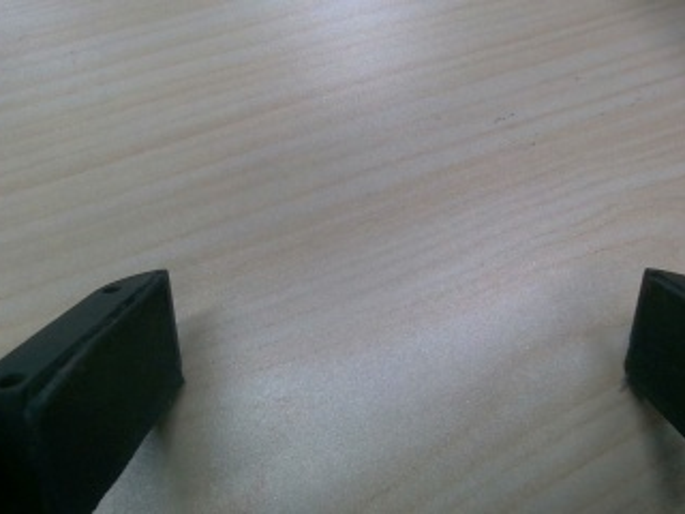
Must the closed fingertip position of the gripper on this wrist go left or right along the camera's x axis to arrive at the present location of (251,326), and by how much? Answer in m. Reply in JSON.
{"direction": "left", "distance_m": 0.032}

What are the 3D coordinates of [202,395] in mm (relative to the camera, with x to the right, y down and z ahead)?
(-28, 27, 92)

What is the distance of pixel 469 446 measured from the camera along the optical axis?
8.7cm

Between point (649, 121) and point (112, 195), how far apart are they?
0.142 metres

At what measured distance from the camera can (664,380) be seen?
7.5cm

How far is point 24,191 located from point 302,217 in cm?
6.9

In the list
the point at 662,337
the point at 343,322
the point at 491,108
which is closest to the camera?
the point at 662,337

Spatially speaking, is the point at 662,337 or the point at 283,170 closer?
the point at 662,337

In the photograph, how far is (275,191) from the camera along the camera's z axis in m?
0.114

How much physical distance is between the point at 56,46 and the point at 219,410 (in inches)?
4.73

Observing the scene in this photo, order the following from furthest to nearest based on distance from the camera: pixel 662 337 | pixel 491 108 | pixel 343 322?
pixel 491 108, pixel 343 322, pixel 662 337

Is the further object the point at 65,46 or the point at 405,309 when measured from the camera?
the point at 65,46

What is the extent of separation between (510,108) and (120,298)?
0.352 ft

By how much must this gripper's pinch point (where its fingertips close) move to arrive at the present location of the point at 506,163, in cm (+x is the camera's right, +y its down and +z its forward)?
(2.8, -3.0, 0.5)

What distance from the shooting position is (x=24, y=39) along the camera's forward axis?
13.9cm

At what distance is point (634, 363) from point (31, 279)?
127 mm

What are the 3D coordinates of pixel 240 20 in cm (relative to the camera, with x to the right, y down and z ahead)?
(-3.1, -7.3, 14.3)

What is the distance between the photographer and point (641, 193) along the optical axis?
0.112m

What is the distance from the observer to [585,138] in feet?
0.395

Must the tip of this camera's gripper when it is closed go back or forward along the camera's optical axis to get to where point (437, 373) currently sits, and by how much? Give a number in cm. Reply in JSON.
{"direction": "back", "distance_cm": 1.9}

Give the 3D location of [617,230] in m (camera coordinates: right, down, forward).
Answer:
(0.065, -0.006, 0.108)

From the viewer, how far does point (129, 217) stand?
110 mm

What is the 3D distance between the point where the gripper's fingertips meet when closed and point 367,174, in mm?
28

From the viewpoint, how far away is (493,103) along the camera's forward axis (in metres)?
0.126

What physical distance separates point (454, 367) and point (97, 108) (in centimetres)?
11.4

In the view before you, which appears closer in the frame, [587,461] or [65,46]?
[587,461]

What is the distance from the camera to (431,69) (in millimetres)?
132
